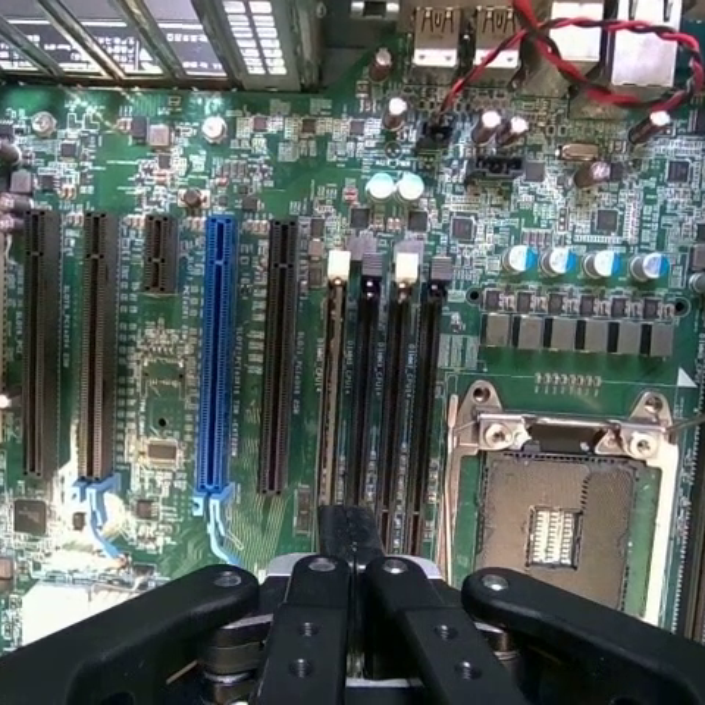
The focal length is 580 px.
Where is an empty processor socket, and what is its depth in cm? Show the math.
Pixel: (557, 513)
Edge pixels: (481, 517), (627, 535)
Size in the image = √((627 - 481)² + (535 - 517)²) = 147 px
Real size ≈ 4.9 cm
Distance = focal length · real size / size in the image = 580 · 4.9 / 147 = 19.3 cm
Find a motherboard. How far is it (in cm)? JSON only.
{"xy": [169, 395], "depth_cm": 19.8}
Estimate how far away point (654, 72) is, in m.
0.153
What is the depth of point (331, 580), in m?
0.105
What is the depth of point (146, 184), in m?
0.192
